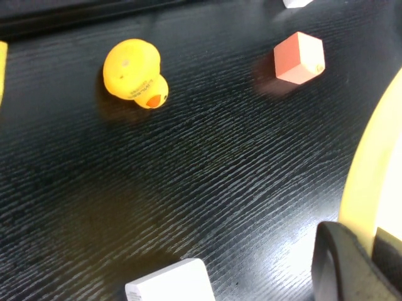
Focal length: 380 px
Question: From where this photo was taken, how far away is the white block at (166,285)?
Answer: It's about 271 mm away.

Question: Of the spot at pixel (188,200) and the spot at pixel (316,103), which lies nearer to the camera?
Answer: The spot at pixel (188,200) is closer to the camera.

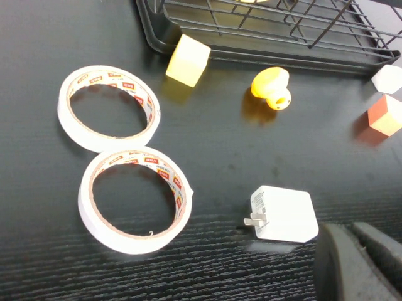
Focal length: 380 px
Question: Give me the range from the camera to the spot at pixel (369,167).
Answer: 508 mm.

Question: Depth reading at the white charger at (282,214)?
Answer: Somewhere near 361 mm.

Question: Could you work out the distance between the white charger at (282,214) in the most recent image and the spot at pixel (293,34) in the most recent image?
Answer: About 351 mm.

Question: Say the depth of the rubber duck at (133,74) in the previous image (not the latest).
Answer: It's 305 mm away.

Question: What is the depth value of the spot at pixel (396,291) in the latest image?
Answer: 77 mm, roughly.

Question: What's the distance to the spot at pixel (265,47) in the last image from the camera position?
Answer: That's 546 mm.

